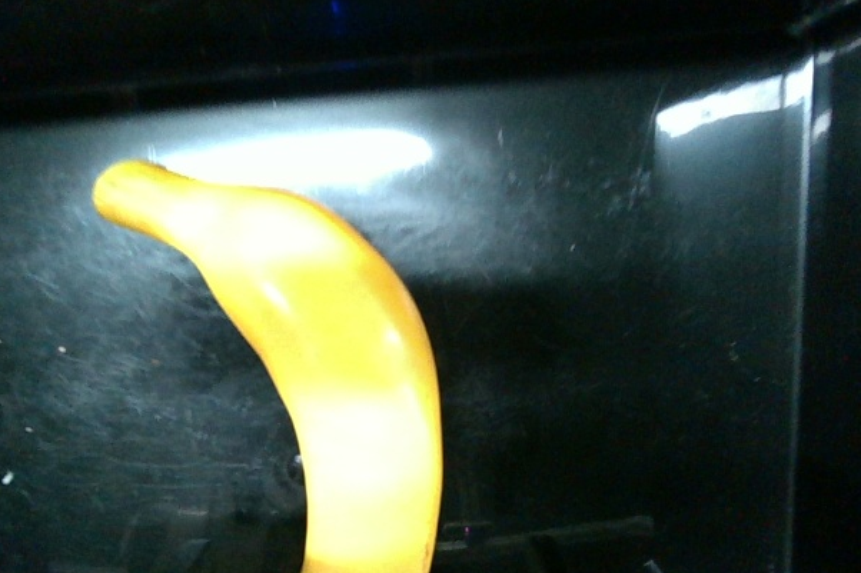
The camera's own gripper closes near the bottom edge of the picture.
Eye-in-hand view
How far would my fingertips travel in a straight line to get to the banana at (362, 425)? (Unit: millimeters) roughly 58 mm
